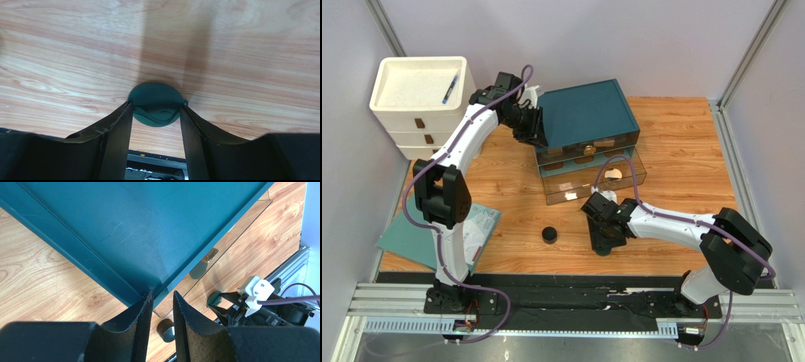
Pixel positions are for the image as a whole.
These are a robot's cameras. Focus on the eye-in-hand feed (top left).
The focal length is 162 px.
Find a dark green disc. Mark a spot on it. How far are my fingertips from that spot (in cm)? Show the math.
Where the fingertips would meet: at (156, 107), depth ≈ 14.9 cm
Dark green disc: at (153, 97), depth ≈ 14.2 cm
Forward = object depth − fingertip depth = 14.2 − 14.9 = -0.7 cm
Right of the fingertips ≈ -0.3 cm
Down from the fingertips ≈ -1.0 cm
Distance = √(forward² + right² + down²) = √((-0.7)² + (-0.3)² + (-1.0)²) = 1.3 cm
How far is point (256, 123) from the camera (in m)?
0.159
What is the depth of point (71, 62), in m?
0.135
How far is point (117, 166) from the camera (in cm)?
9.4
